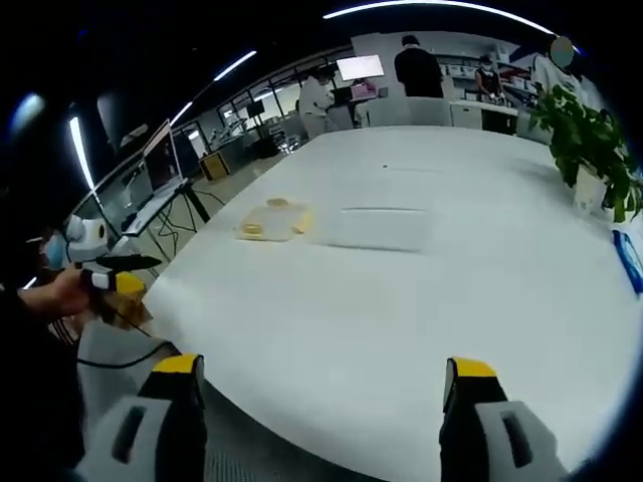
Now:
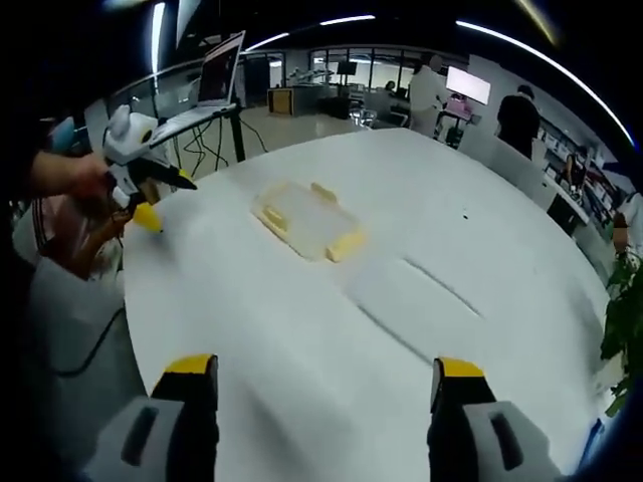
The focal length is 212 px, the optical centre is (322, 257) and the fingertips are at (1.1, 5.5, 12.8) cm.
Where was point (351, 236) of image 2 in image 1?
[308, 214]
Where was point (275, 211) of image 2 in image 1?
[252, 224]
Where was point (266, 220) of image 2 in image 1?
[247, 235]
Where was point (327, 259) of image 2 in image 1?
[297, 234]
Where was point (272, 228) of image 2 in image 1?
[253, 237]
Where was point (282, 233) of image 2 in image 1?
[261, 236]
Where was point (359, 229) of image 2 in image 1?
[311, 210]
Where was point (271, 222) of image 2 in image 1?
[251, 234]
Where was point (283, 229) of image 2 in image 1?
[261, 233]
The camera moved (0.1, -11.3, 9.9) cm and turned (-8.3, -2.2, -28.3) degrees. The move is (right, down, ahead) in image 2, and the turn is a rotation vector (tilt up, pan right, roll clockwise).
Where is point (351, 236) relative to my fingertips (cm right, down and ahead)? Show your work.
Match in image 1: (308, 214)
Lens distortion: small
Corrected for the turn = (308, 214) rotated by (8.3, 2.2, 28.3) degrees = (346, 182)
Shift in y = 182 - 236 = -54 px
Pixels from centre = 182 - 257 = -75 px
Depth = (focal length * move down - pixels from centre * move ahead) / shift = (212 * (-11.3) - (-75) * 9.9) / (-54) = (-2395.6 - (-742.5)) / (-54) = -1653.1 / (-54) = 30.6 cm
Right of the camera = (x - centre x) * depth / focal length = (351 - 322) * 30.6 / 212 = 4.2 cm
Down from the camera = (y - centre y) * depth / focal length = (236 - 257) * 30.6 / 212 = -3.0 cm
Offset = (right, down, depth) - fingertips = (4.2, -3.0, 30.6) - (1.1, 5.5, 12.8) = (3.1, -8.5, 17.8) cm
If I closed now, would that point be between the fingertips? no
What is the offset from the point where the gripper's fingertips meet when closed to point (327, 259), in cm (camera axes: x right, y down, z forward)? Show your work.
Match in image 1: (297, 234)
Lens distortion: small
Corrected for the turn = (297, 234) rotated by (8.3, 2.2, 28.3) degrees = (326, 196)
Shift in y = 196 - 259 = -63 px
Pixels from centre = 196 - 257 = -61 px
Depth = (focal length * move down - pixels from centre * move ahead) / shift = (212 * (-11.3) - (-61) * 9.9) / (-63) = (-2395.6 - (-603.9)) / (-63) = -1791.7 / (-63) = 28.4 cm
Right of the camera = (x - centre x) * depth / focal length = (327 - 322) * 28.4 / 212 = 0.7 cm
Down from the camera = (y - centre y) * depth / focal length = (259 - 257) * 28.4 / 212 = 0.3 cm
Offset = (right, down, depth) - fingertips = (0.7, 0.3, 28.4) - (1.1, 5.5, 12.8) = (-0.4, -5.2, 15.6) cm
If I closed now, would that point be between the fingertips? no
